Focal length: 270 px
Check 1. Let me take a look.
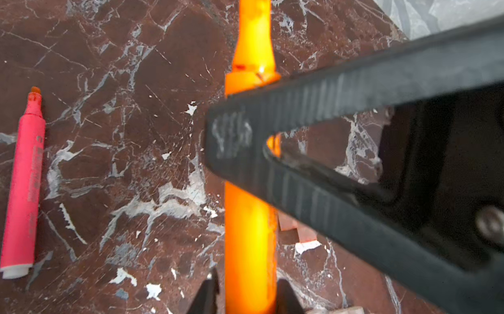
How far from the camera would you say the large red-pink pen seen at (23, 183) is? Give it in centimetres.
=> 17
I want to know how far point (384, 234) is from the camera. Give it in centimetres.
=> 7
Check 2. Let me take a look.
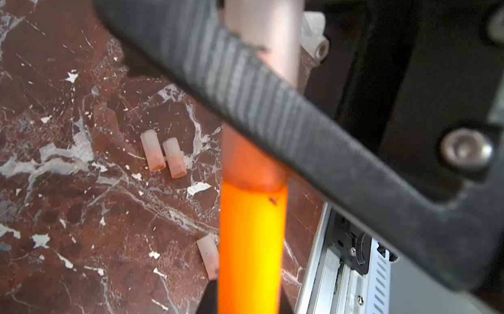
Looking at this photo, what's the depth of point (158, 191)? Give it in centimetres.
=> 26
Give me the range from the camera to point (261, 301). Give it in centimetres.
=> 6
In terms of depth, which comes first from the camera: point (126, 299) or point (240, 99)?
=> point (240, 99)
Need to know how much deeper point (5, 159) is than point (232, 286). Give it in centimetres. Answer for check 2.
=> 14
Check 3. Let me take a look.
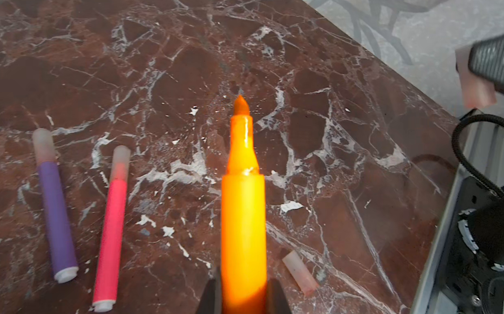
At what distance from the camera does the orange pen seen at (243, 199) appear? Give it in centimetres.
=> 9
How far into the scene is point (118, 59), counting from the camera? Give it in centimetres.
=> 34
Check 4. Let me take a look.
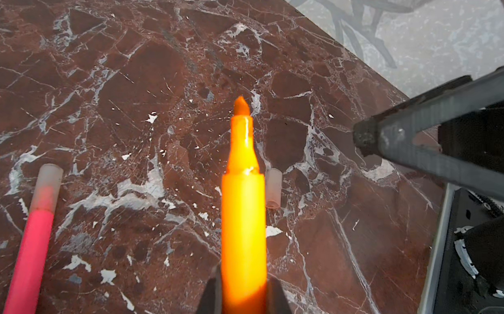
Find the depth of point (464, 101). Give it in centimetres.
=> 12
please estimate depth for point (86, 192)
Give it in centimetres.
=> 22
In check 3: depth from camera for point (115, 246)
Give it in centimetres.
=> 22
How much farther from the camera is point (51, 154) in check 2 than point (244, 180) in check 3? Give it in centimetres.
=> 13
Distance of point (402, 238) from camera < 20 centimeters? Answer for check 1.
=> yes
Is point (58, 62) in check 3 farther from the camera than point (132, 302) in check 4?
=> yes
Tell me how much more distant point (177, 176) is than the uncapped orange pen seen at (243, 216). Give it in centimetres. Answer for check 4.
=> 17
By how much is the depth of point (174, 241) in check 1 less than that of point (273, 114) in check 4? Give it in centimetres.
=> 14
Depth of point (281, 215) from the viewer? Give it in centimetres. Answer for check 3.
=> 30
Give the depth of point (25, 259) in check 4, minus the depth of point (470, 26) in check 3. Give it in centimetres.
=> -33
